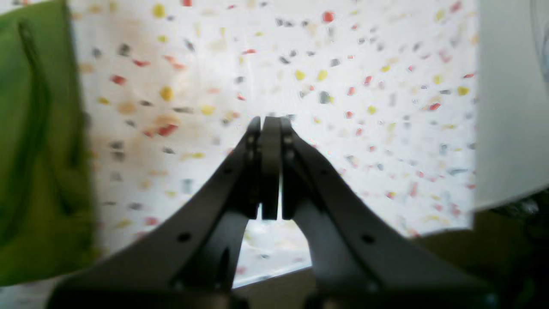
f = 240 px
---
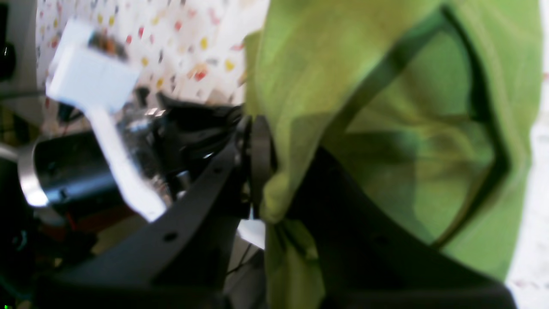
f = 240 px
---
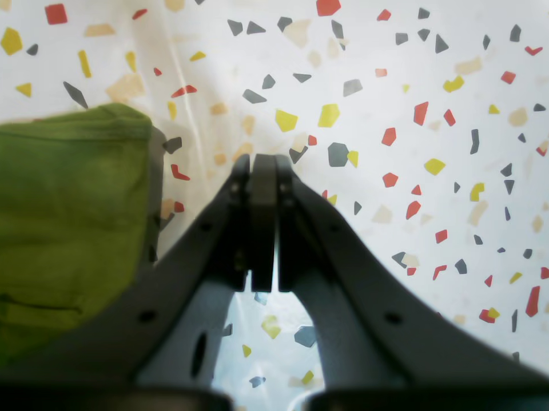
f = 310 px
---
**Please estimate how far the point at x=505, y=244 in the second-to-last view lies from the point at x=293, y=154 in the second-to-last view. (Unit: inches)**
Somewhere around 6.0in.

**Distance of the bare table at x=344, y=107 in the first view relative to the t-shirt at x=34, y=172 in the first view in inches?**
Around 11.2in, point to point.

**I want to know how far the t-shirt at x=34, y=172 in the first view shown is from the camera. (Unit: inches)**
Around 7.2in.

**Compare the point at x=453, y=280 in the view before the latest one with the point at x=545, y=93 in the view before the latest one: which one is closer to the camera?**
It's the point at x=453, y=280 in the view before the latest one.

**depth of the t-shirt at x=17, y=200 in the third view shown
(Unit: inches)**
Roughly 5.7in.

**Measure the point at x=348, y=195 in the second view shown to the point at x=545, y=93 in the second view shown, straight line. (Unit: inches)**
Around 5.6in.

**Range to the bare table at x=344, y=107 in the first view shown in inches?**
Its depth is about 10.2in.

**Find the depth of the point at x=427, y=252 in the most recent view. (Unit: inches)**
That's 7.8in.

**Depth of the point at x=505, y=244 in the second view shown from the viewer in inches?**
Approximately 5.6in.

